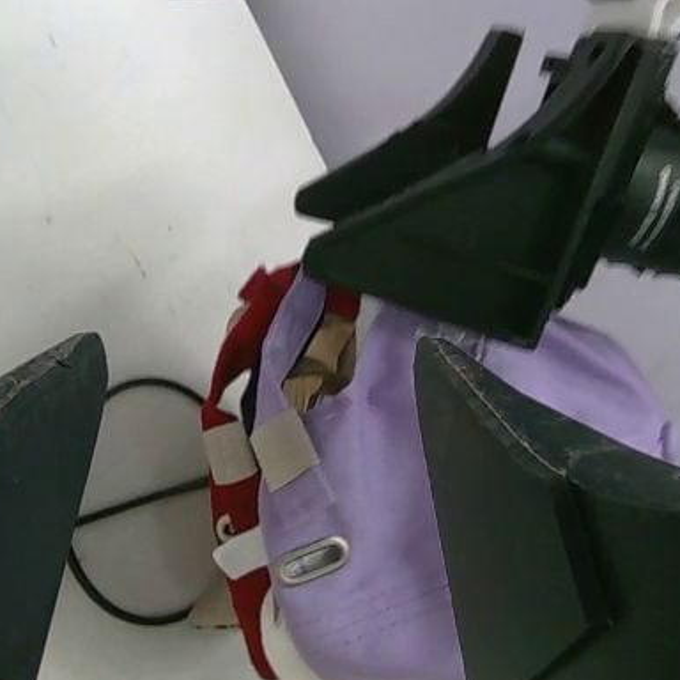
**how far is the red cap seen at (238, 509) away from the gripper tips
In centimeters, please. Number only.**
12.0

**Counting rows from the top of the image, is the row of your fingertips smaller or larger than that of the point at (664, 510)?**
smaller

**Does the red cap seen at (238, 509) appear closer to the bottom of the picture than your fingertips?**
yes

